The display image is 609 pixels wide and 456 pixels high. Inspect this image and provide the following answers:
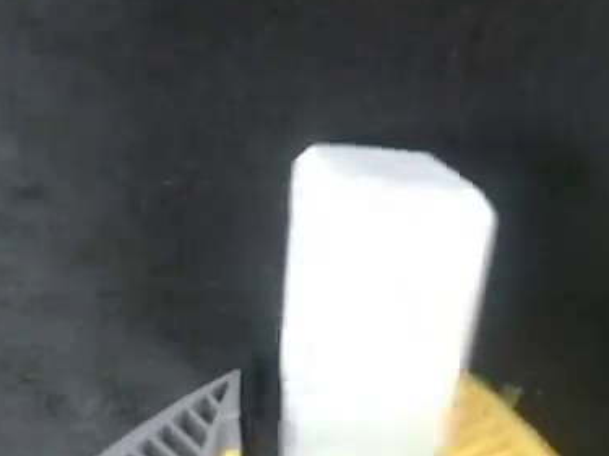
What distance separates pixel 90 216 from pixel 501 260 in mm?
68

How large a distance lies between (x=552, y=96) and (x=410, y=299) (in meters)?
0.042

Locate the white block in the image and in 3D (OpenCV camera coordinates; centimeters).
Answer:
(385,276), at (1.1, 0.6, 9.6)

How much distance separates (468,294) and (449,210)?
1.3cm

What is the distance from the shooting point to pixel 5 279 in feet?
0.406

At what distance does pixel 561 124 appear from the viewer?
117 millimetres

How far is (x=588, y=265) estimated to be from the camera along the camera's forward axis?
0.401 ft

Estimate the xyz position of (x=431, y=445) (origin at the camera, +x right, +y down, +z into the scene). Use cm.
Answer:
(1.8, 3.1, 10.3)

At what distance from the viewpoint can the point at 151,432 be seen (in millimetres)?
105

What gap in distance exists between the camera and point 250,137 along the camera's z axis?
11.7cm

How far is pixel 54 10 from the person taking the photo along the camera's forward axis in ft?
0.370

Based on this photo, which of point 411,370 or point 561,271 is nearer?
point 411,370

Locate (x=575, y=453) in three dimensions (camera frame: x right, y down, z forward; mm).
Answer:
(49, 40, 132)

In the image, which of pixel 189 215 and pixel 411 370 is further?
pixel 189 215

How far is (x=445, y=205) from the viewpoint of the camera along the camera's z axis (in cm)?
9.3

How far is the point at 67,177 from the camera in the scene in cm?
11.9

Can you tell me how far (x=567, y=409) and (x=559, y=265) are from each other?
0.027 m
